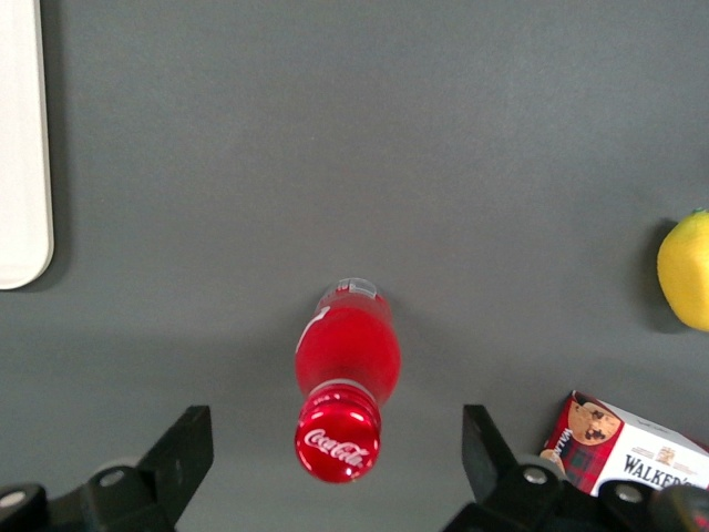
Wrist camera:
For a grab at the centre of this view, which way should the robot correct to get the yellow fruit @ (682, 257), left or right?
1: left
2: right
2
Exchanging the yellow fruit @ (682, 257) with the bottle @ (348, 357), does the bottle @ (348, 357) travel toward the image's right or left side?
1: right
2: left
1
To make the bottle @ (348, 357) as far from the camera as the yellow fruit @ (682, 257), which way would the bottle @ (348, 357) need to move, toward the camera or away from the camera?
1: away from the camera
2: toward the camera
1
Would the lens need a longer focus distance for the red cap @ (340, 421) than for the yellow fruit @ (682, 257)?
1: no
2: yes
1
